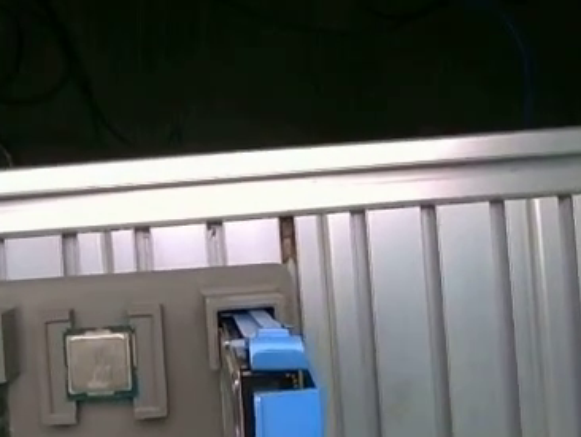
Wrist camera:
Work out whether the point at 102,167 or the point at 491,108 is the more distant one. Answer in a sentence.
The point at 491,108 sits farther back.
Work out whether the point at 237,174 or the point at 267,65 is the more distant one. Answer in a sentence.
The point at 267,65 sits farther back.
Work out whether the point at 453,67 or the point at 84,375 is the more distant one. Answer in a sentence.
The point at 453,67 sits farther back.
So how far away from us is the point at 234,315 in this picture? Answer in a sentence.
The camera is 30.5 cm from the point at 234,315.
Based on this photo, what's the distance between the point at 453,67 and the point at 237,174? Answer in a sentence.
It comes to 98.7 cm.
